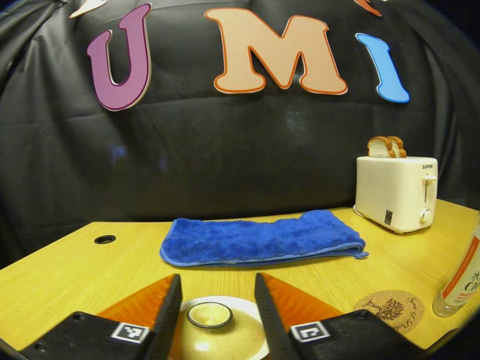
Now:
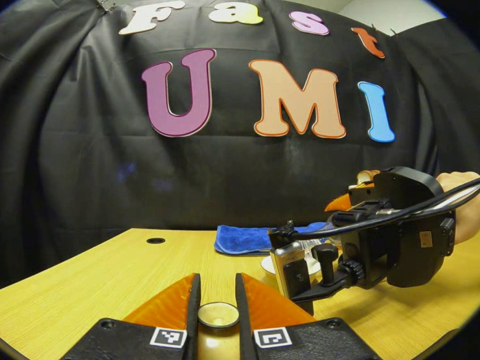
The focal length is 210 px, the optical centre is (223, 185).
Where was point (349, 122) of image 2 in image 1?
[350, 75]
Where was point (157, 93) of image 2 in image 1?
[100, 65]
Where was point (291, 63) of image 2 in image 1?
[264, 11]
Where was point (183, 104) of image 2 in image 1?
[126, 71]
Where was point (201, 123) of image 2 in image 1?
[143, 86]
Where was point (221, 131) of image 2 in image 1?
[174, 94]
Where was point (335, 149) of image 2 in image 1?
[335, 110]
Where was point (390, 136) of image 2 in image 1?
[404, 96]
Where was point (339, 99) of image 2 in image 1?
[333, 48]
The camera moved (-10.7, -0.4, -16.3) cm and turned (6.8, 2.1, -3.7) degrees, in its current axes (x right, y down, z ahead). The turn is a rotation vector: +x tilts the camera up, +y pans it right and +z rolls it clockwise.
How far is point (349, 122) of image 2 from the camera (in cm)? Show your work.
Same point in image 1: (350, 75)
Lens distortion: too large to triangulate
Depth by eye ≈ 60.7 cm
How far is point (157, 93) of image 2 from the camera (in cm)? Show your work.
Same point in image 1: (100, 65)
Lens distortion: too large to triangulate
Depth by eye ≈ 58.5 cm
